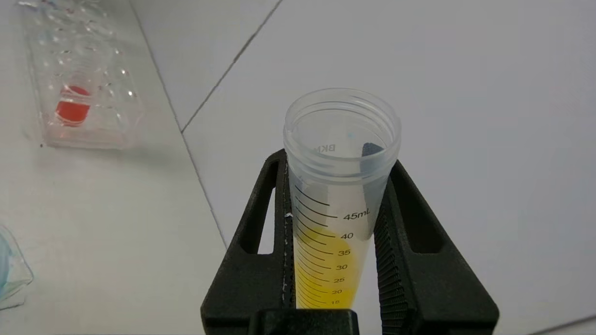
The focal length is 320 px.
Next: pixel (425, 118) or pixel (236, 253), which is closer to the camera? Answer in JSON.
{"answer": "pixel (236, 253)"}
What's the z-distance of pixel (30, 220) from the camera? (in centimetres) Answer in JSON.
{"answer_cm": 29.3}
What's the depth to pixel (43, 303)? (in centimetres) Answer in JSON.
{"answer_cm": 26.3}
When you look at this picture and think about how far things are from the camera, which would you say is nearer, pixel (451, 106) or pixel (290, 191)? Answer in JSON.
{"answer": "pixel (290, 191)"}
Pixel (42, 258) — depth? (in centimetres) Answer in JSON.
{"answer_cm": 28.2}
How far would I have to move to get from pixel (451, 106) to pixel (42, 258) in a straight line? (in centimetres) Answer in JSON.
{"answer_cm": 37.7}
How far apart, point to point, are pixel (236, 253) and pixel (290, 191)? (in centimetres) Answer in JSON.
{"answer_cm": 3.3}
